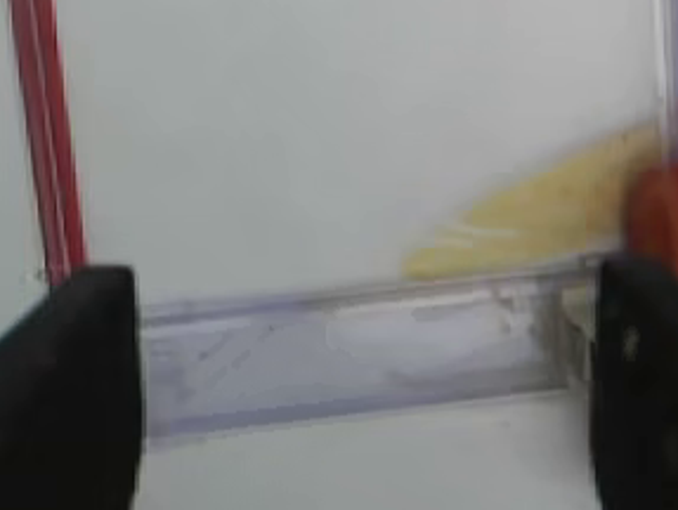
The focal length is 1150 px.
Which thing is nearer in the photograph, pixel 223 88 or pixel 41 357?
pixel 41 357

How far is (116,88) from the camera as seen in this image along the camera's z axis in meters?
0.29

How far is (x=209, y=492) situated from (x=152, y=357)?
41 mm

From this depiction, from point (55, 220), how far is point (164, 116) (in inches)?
1.54

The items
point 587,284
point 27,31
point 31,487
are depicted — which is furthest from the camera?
point 587,284

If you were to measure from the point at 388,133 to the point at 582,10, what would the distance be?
0.06 metres

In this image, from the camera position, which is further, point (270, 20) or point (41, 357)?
point (270, 20)

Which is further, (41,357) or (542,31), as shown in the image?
(542,31)

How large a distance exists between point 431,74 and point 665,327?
7.92 inches

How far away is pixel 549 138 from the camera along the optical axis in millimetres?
302

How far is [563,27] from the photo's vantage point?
293mm

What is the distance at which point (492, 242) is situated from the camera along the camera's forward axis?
1.017 feet

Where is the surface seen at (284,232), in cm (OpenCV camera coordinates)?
(-1.4, -0.6, 30.7)

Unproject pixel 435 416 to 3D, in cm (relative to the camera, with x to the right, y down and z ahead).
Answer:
(2.6, 4.3, 32.4)

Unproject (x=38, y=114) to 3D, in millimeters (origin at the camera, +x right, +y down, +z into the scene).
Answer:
(-76, -36, 294)

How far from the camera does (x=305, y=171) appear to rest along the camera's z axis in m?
0.30

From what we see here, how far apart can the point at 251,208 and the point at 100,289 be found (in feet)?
0.64

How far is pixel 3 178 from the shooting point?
29.9 centimetres

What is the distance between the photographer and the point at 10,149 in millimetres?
297

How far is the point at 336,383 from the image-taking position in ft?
1.05

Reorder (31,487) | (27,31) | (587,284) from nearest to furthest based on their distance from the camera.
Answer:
(31,487) → (27,31) → (587,284)

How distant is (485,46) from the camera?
0.965 ft

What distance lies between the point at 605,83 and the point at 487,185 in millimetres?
41
